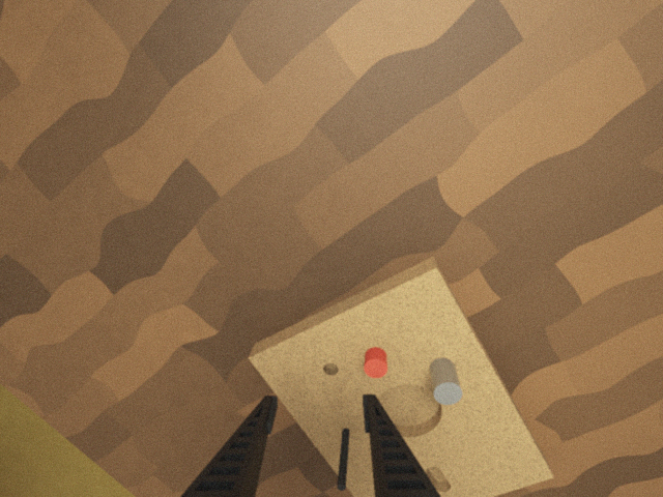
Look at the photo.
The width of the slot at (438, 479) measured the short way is 0.01m.
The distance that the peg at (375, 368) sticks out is 0.01m.
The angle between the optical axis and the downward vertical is 22 deg.
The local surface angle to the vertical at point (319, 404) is 90 deg.
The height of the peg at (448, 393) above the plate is 0.02m.
